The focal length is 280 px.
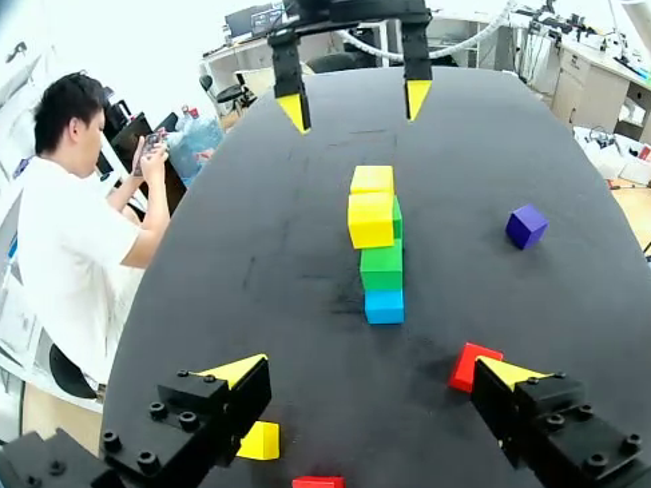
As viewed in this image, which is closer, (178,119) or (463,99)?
(463,99)

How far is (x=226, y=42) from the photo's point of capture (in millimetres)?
2148

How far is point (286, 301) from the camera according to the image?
26.8 cm

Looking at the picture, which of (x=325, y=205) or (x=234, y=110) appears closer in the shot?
(x=325, y=205)

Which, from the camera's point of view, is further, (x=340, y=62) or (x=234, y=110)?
(x=234, y=110)

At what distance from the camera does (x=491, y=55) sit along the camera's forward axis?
2008mm

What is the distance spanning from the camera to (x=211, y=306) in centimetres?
28.5

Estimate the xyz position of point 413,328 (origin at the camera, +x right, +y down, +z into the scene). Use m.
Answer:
(0.074, 0.072, 0.222)

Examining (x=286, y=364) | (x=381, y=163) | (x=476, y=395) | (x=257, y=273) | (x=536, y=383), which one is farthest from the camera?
(x=381, y=163)

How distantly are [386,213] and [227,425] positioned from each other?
160 millimetres

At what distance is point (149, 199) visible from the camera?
2.305ft

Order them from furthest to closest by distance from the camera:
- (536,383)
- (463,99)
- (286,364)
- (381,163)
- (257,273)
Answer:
1. (463,99)
2. (381,163)
3. (257,273)
4. (286,364)
5. (536,383)

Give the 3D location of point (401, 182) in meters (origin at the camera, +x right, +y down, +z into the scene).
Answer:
(0.093, -0.077, 0.336)

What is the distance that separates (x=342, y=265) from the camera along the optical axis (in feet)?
0.915

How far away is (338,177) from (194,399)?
1.102 ft

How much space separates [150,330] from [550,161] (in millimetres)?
595

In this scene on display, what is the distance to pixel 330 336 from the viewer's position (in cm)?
23.6

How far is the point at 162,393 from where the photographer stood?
0.065 m

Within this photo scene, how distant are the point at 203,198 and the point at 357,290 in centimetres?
29.8

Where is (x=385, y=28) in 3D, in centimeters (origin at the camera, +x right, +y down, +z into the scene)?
(40.7, -178.7, 178.7)

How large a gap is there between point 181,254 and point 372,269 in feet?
0.902

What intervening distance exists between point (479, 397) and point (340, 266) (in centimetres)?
20.2

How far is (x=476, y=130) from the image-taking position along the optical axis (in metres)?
0.382
